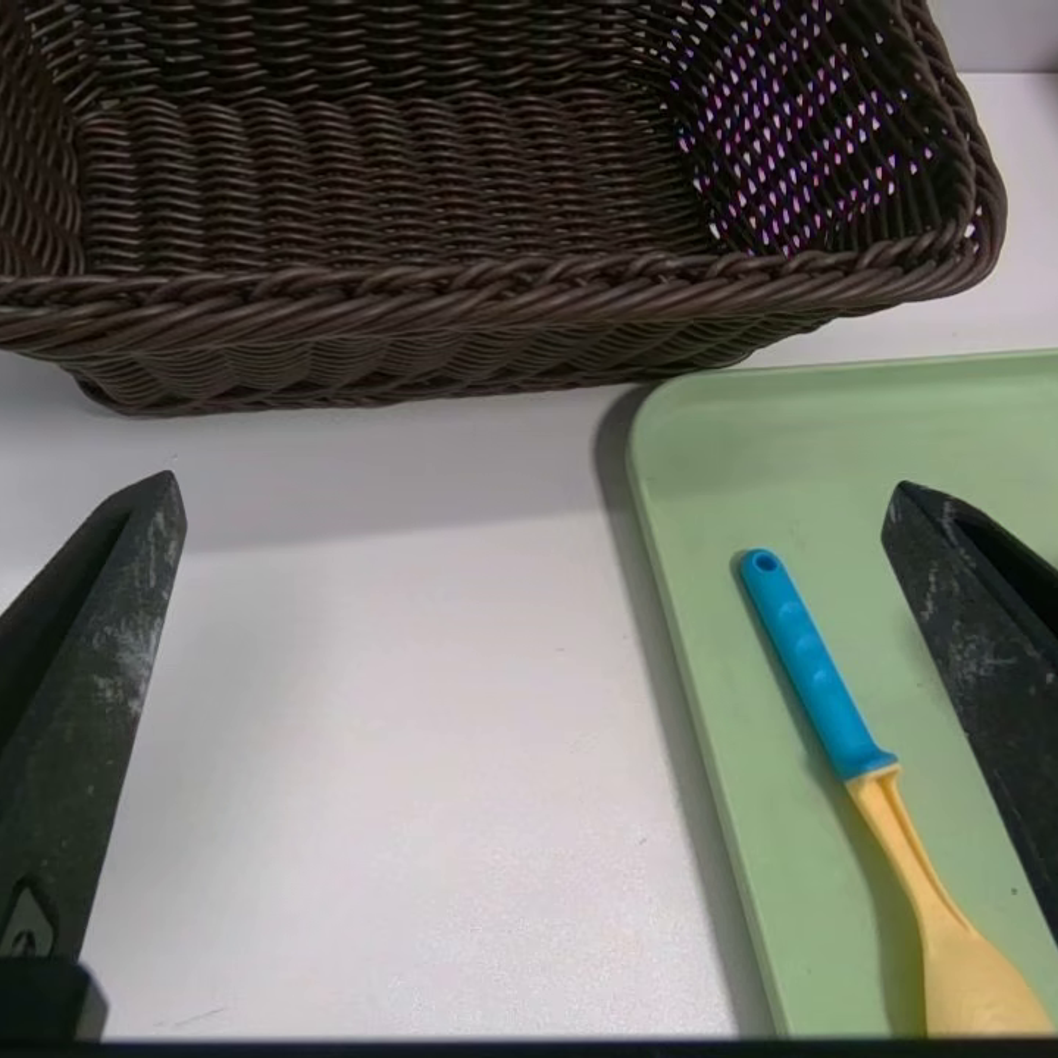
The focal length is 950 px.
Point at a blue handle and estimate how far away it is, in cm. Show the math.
Pixel: (853, 751)
Edge pixels: (744, 556), (869, 772)
Apparent span = sqrt((869 - 744)^2 + (772 - 556)^2) = 250 px
Actual span: about 7.5 cm
Depth = focal length * actual span / apparent span = 950 * 7.5 / 250 = 28.5 cm
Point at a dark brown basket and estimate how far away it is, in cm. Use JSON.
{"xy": [253, 203], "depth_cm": 34.1}
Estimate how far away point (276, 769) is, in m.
0.27
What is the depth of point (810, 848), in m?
0.28
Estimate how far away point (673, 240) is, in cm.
36.2
